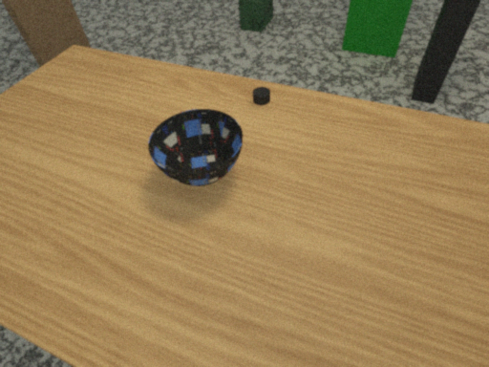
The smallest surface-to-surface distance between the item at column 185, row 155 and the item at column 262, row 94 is 153 millimetres.
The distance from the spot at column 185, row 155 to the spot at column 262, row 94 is 238 millimetres.
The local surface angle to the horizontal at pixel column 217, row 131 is 62 degrees.
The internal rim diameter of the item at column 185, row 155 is 166 millimetres.
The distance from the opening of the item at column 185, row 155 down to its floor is 81 millimetres.
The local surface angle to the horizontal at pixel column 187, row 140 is 56 degrees.
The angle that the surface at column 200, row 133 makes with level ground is 59 degrees.
